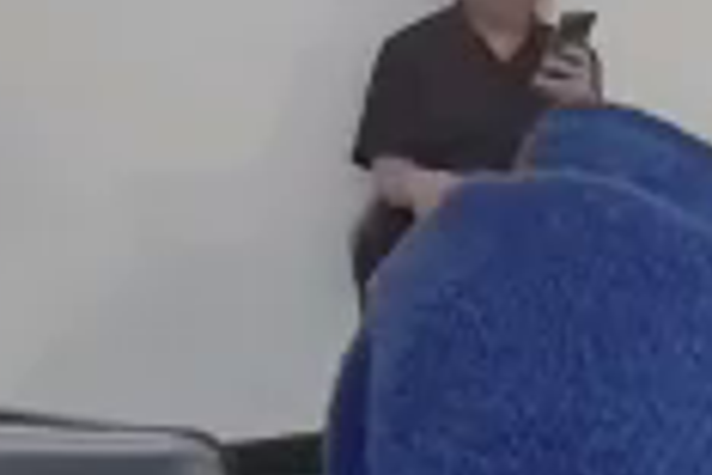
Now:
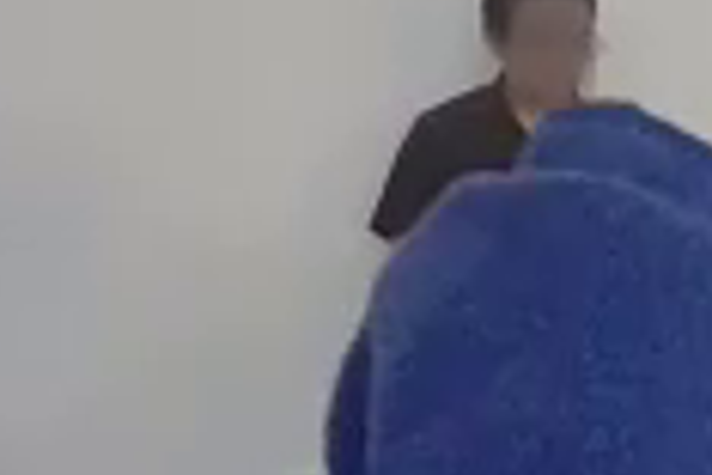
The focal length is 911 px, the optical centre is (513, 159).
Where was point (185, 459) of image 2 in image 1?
[166, 397]
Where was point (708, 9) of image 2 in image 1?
out of view
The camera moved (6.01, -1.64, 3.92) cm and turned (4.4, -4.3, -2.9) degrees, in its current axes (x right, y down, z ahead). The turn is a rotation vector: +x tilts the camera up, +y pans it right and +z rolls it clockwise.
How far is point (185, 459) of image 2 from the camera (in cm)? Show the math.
Same point in image 1: (166, 397)
Lens distortion: too large to triangulate
Depth: about 172.3 cm
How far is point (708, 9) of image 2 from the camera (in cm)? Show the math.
Same point in image 1: out of view, so can't triangulate
Depth: about 186.6 cm
